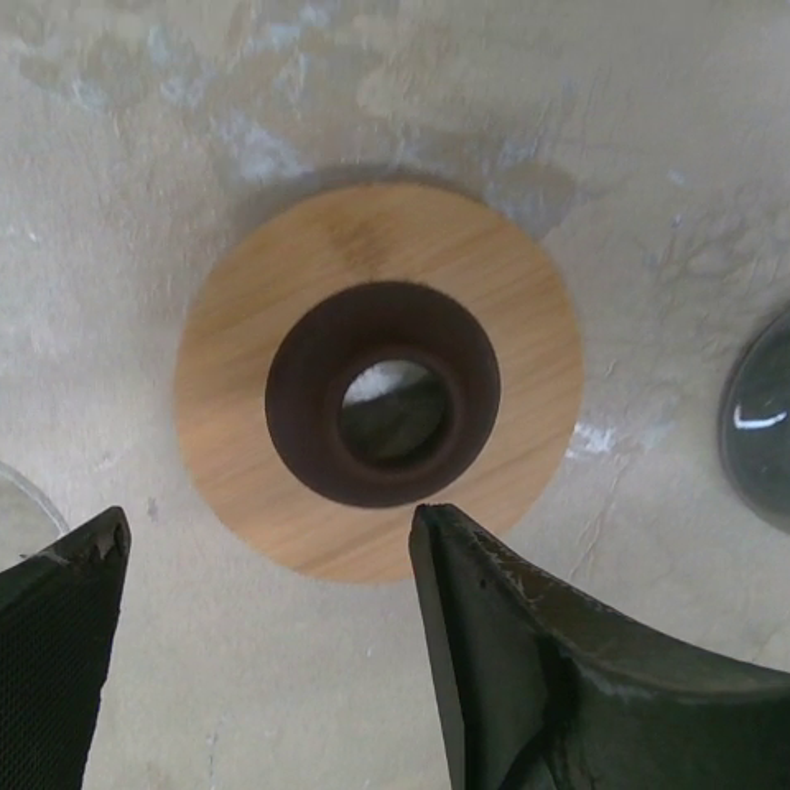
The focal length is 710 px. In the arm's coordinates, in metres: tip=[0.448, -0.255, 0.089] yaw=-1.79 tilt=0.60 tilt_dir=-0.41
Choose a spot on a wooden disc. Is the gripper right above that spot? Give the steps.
Wooden disc: at (385, 231)
Spot straight below the gripper: (268, 440)
Gap right in the picture ≈ 0.032 m
Gap up in the picture ≈ 0.058 m
Picture right, in the arm's axes = (cos(yaw), sin(yaw)) = (cos(-1.79), sin(-1.79)) = (-0.217, -0.976)
Picture up, in the arm's axes = (-sin(yaw), cos(yaw)) = (0.976, -0.217)
Move = gap right × picture right + gap up × picture up = 0.032 × (-0.217, -0.976) + 0.058 × (0.976, -0.217) = (0.050, -0.044) m
Goal = tip + move = (0.448, -0.255) + (0.050, -0.044) = (0.498, -0.299) m
Distance to move = √(0.050² + (-0.044)²) = 0.067 m
Lined up (within 0.02 m)? 0.067 ≥ 0.02, so no
